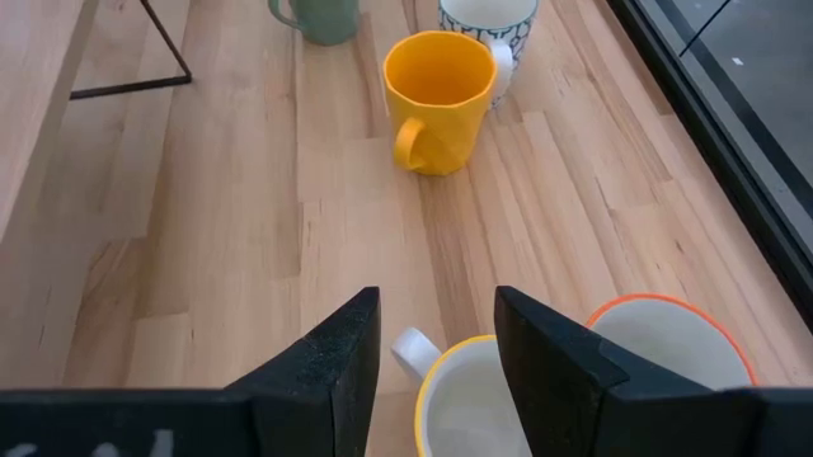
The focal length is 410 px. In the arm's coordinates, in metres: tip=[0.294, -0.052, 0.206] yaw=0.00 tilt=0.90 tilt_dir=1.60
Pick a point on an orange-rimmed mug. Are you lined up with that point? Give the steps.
Orange-rimmed mug: at (661, 349)
Spot straight below the gripper: (437, 382)
Offset right in the image ≈ 0.128 m
Offset up in the image ≈ 0.021 m
Image right, in the arm's axes = (cos(yaw), sin(yaw)) = (cos(0.00), sin(0.00)) = (1.000, 0.000)
Image up, in the arm's axes = (-sin(yaw), cos(yaw)) = (0.000, 1.000)
Move = offset right * image right + offset up * image up = 0.128 * (1.000, 0.000) + 0.021 * (0.000, 1.000) = (0.128, 0.021) m
Goal = tip + move = (0.294, -0.052) + (0.128, 0.021) = (0.422, -0.031) m
Length of the move = sqrt(0.128^2 + 0.021^2) = 0.130 m
Lined up (within 0.02 m)? 0.130 >= 0.02, so no
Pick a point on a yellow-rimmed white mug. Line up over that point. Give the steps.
Yellow-rimmed white mug: at (477, 400)
Spot straight below the gripper: (437, 382)
Offset right in the image ≈ 0.025 m
Offset up in the image ≈ -0.001 m
Image right, in the arm's axes = (cos(yaw), sin(yaw)) = (cos(0.00), sin(0.00)) = (1.000, 0.000)
Image up, in the arm's axes = (-sin(yaw), cos(yaw)) = (0.000, 1.000)
Move = offset right * image right + offset up * image up = 0.025 * (1.000, 0.000) + (-0.001) * (0.000, 1.000) = (0.025, -0.001) m
Goal = tip + move = (0.294, -0.052) + (0.025, -0.001) = (0.319, -0.053) m
Length of the move = sqrt(0.025^2 + (-0.001)^2) = 0.025 m
Lined up already (within 0.02 m)? 0.025 >= 0.02, so no
